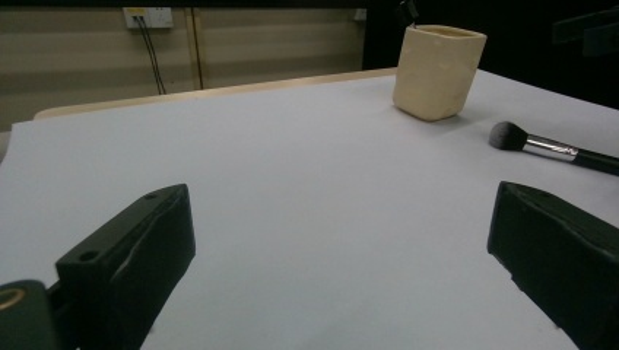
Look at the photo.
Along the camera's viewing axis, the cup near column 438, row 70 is 39cm out.
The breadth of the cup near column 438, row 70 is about 10cm.
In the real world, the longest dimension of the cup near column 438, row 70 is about 14cm.
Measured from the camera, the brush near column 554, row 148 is 35cm away.
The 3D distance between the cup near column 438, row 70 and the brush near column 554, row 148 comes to 16cm.
